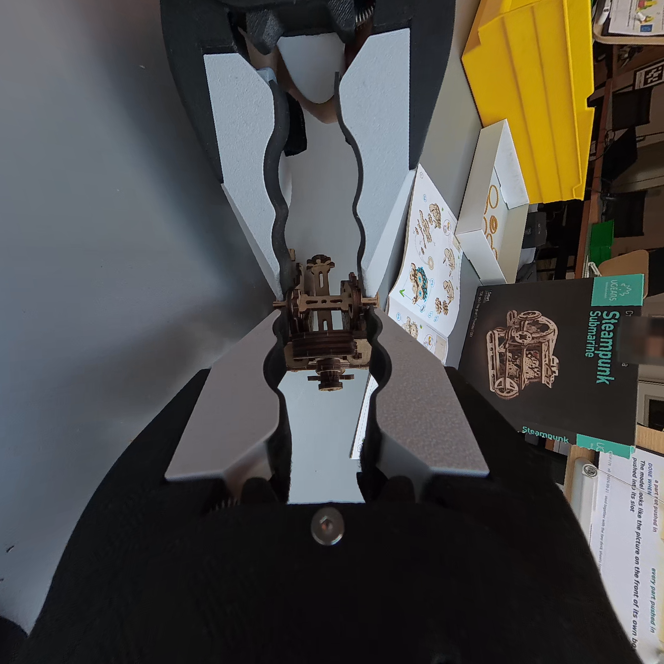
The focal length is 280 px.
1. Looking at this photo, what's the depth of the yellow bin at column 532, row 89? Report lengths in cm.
About 34.6 centimeters from the camera.
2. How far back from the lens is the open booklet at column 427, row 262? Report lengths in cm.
I'd estimate 30.3 centimeters.
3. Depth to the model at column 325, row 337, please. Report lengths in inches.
Depth: 5.2 inches.
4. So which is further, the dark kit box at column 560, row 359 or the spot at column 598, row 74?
The spot at column 598, row 74, I'd say.
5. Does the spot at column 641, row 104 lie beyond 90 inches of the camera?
Yes
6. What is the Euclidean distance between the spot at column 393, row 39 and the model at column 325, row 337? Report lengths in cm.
Roughly 10.9 centimeters.
